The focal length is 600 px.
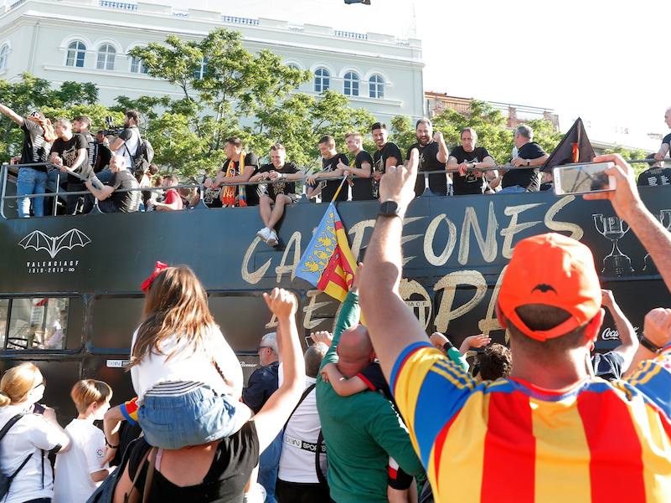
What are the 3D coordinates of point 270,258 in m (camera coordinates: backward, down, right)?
(-6.90, 0.08, -0.76)

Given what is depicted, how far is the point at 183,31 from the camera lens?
103 feet

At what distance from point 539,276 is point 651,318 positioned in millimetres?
817

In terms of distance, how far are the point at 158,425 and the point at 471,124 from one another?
887 inches

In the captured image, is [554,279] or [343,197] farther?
[343,197]

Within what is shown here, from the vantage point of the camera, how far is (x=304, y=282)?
6.74 m

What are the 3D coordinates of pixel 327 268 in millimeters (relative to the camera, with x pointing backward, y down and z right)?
(-6578, 184, -83)

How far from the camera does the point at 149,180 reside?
9017 mm

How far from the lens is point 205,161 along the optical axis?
18.1 metres

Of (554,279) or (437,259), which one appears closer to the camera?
(554,279)

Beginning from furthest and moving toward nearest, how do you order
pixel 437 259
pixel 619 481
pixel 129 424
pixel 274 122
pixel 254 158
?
pixel 274 122
pixel 254 158
pixel 437 259
pixel 129 424
pixel 619 481

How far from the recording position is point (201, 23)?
3160 centimetres

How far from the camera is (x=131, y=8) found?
104ft

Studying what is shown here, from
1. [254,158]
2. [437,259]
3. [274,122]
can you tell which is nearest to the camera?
[437,259]

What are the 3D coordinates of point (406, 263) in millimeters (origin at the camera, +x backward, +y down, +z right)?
(-6577, 129, 783)

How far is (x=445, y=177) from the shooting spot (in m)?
6.95

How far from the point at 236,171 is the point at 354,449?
560 centimetres

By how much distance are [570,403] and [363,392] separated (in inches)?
56.5

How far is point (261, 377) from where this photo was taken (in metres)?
4.21

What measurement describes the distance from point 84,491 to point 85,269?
4.16 m

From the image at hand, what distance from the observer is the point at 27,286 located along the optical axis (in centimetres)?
752

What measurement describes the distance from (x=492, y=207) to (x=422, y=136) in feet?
4.19

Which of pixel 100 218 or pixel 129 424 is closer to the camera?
pixel 129 424
